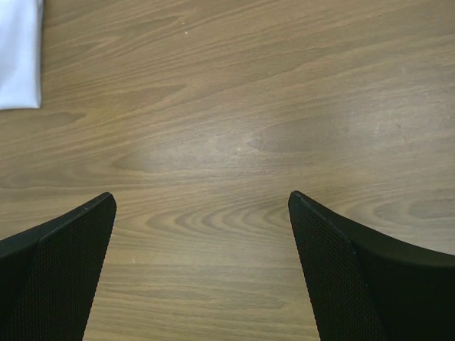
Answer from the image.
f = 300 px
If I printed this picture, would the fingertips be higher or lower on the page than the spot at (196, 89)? lower
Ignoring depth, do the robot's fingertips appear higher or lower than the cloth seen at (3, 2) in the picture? lower
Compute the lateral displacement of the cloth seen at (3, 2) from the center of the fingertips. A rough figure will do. left: 262 millimeters
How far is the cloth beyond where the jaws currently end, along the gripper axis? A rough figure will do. 325 millimeters
